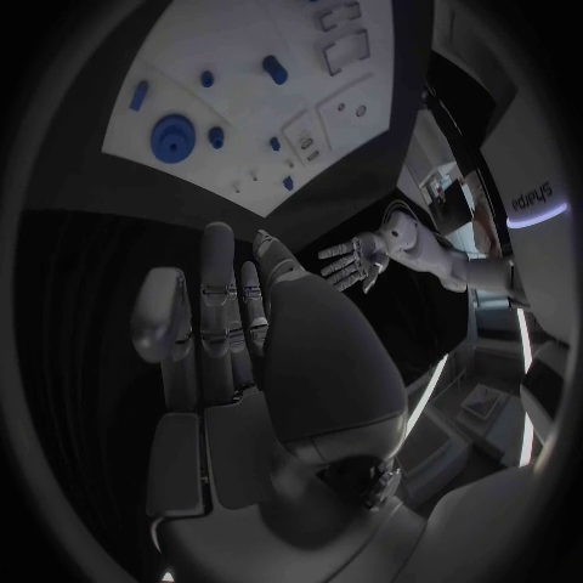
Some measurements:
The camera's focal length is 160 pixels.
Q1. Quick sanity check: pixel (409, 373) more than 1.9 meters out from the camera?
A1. no

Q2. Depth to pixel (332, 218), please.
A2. It's roughly 0.629 meters from the lens.

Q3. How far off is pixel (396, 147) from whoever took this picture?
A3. Roughly 0.337 meters.

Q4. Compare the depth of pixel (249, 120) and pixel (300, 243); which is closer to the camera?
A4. I'd say pixel (249, 120).

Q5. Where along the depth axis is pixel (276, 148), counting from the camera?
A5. It's roughly 0.229 meters from the lens.

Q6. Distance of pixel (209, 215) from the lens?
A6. 0.318 meters or so.

